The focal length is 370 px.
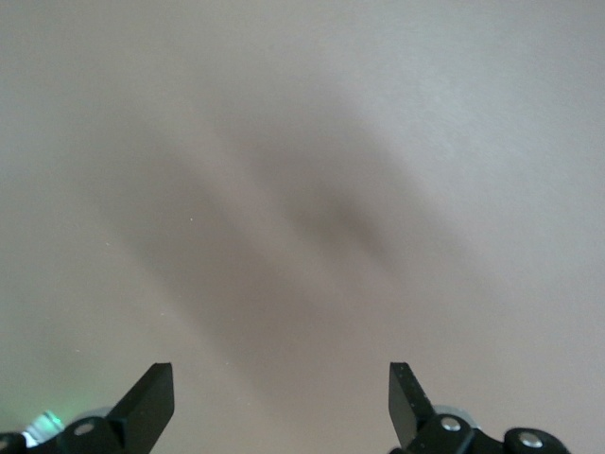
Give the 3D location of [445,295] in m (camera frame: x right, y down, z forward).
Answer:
(0.131, 0.060, 0.342)

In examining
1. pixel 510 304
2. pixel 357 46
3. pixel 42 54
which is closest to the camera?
pixel 357 46

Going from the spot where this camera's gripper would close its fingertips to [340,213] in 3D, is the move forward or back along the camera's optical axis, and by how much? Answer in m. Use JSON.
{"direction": "forward", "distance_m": 0.182}

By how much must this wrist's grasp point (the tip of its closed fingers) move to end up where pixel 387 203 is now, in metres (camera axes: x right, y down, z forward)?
(0.085, -0.087, 0.170)

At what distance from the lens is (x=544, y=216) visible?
305 mm

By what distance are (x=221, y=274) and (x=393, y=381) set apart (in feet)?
0.92

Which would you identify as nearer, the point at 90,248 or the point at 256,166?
the point at 256,166

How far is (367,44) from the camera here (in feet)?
1.00

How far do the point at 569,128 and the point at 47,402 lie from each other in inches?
27.30

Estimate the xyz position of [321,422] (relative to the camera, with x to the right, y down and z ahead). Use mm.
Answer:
(18, 214, 409)

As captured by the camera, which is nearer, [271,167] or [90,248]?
[271,167]

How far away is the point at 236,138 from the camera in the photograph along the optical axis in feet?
1.16

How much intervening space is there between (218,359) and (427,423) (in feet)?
1.17

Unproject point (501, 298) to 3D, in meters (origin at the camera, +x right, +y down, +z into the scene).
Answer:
(0.178, 0.061, 0.330)

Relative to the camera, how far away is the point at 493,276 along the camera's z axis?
0.33 m

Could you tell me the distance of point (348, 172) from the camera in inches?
13.24

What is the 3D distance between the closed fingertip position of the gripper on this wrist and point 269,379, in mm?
270

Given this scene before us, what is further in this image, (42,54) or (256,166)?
(42,54)

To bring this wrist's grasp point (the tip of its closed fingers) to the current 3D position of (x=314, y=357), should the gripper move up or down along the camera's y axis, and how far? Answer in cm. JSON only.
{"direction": "down", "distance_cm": 7.2}

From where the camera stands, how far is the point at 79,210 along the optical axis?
41.9 cm

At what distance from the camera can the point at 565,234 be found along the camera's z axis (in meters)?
0.30

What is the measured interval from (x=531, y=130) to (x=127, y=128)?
0.38m

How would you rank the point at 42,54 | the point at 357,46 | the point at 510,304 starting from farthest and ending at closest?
the point at 42,54 → the point at 510,304 → the point at 357,46

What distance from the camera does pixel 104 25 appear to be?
358 millimetres

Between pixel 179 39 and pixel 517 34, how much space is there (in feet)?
0.96

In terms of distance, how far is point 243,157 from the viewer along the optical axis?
0.36m

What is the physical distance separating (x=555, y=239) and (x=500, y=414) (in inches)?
7.14
